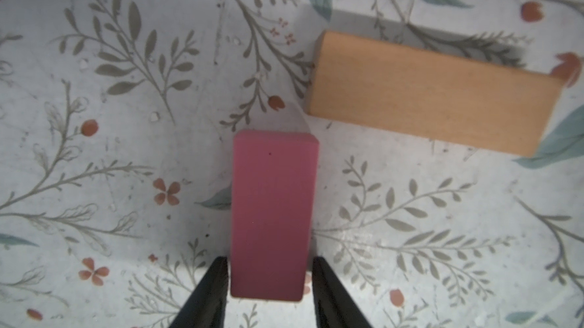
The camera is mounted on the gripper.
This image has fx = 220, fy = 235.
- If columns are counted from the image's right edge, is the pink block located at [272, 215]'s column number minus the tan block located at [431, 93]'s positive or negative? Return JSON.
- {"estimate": "positive"}
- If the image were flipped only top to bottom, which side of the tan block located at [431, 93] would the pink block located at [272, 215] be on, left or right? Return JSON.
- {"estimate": "left"}
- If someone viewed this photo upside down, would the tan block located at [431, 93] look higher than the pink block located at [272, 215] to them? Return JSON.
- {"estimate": "no"}
